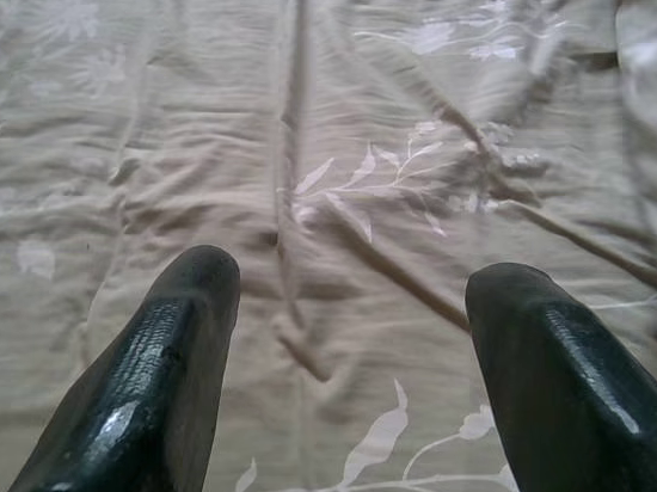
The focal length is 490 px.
Query: I need to know: is point (43, 252) over 90 cm from the camera?
Result: No.
Query: Taking point (10, 312) as the reference, how far behind it is point (253, 60) in depth in centimetres? A rough figure will do. Reply in plain English.
Result: It's 14 cm deeper.
Query: distance from camera to point (406, 50) in centimetres? A rough figure will do. Reply in plain English.
Result: 49 cm.
Query: What's the z-distance of point (442, 168) from the camera in centimetres? A rough figure will do. Reply in plain English.
Result: It's roughly 40 cm from the lens.
Query: Let me know the depth of point (428, 229). Report lengths in centimetres. A rough figure will do. Reply in plain English.
Result: It's 37 cm away.
